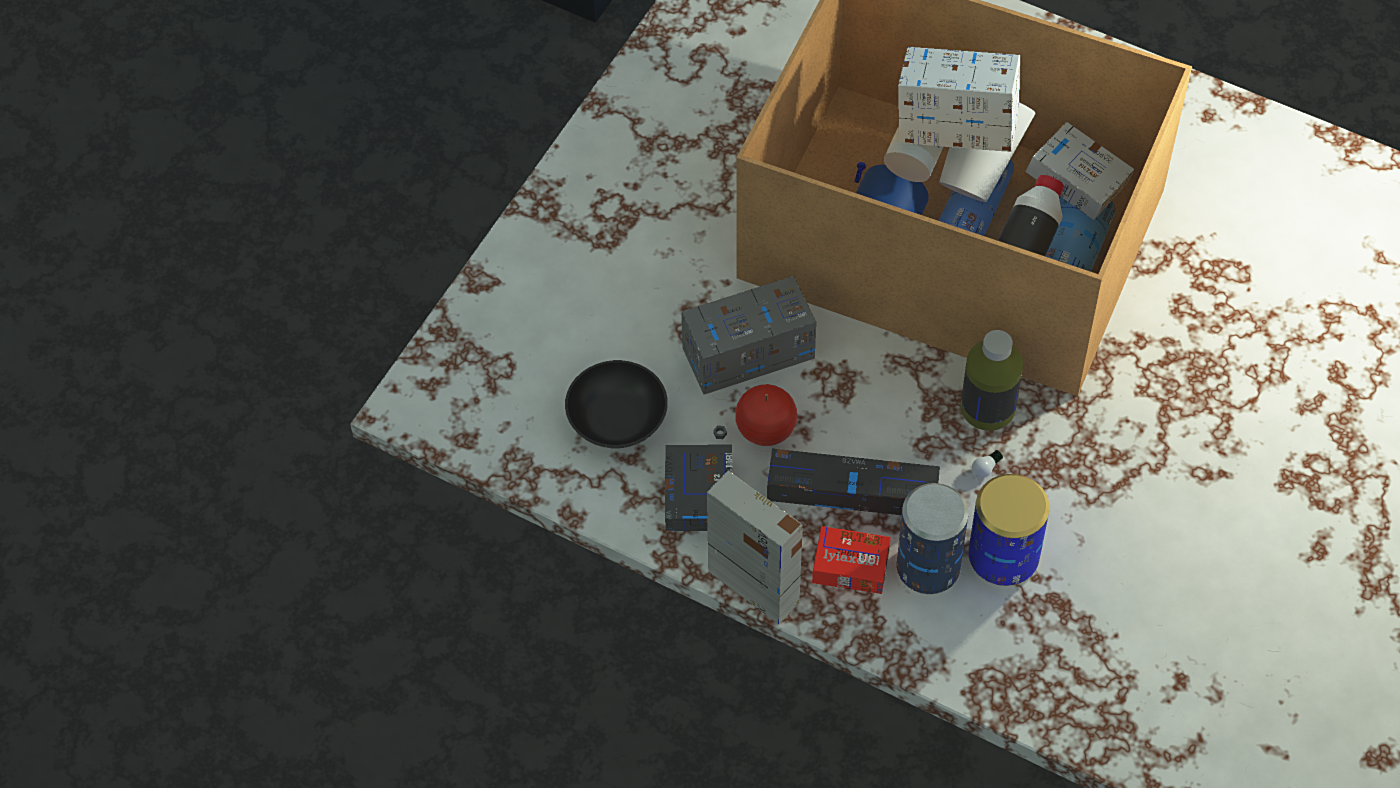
depth to the box located at (1081, 170): 2.90 metres
the can located at (932, 538) depth (from camera): 2.64 metres
the surface at (1055, 766) distance to camera: 2.65 metres
lens-to-surface at (765, 339) distance: 2.82 metres
sensor-to-bulb located at (986, 464) distance: 2.79 metres
the surface at (862, 437) z distance from camera: 2.84 metres
camera depth of the surface at (716, 274): 2.95 metres
